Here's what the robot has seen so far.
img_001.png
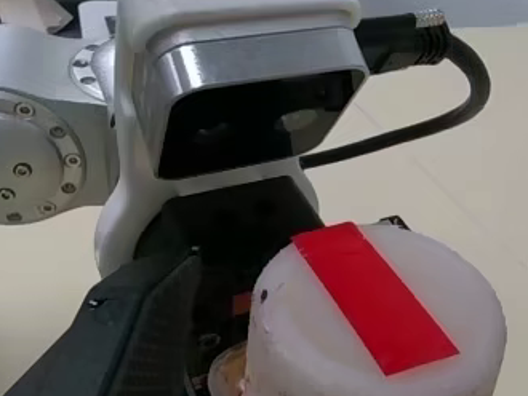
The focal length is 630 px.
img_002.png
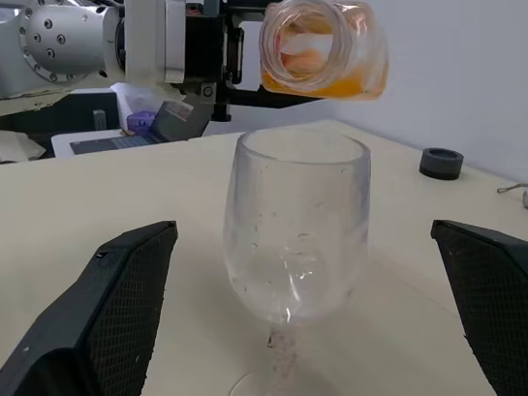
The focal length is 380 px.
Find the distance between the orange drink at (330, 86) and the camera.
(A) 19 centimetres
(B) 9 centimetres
A
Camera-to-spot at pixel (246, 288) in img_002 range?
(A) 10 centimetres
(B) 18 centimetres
B
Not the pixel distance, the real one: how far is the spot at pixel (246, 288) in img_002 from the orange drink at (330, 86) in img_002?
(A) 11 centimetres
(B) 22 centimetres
A
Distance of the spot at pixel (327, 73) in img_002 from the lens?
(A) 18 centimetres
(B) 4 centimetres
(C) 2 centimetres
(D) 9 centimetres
A
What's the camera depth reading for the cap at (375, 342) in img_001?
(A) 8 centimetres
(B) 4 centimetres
A
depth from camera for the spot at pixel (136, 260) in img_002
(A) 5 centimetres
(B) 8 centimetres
B
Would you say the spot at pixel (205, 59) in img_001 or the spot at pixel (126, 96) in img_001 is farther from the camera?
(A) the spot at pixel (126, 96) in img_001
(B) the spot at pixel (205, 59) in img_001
A
